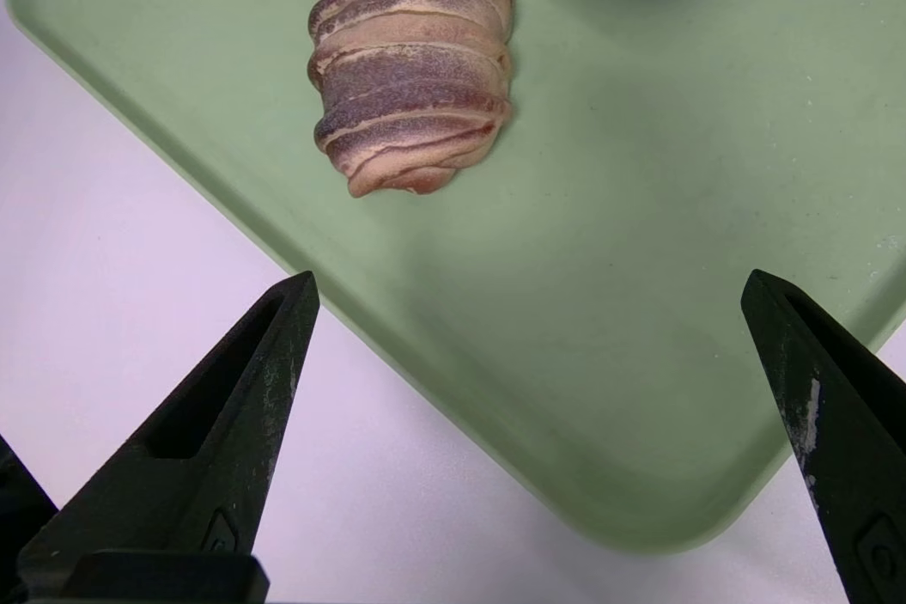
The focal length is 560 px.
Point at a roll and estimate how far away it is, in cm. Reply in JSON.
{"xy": [411, 95], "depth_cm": 16.4}
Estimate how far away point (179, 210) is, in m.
0.234
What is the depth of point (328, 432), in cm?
20.5
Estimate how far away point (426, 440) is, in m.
0.196
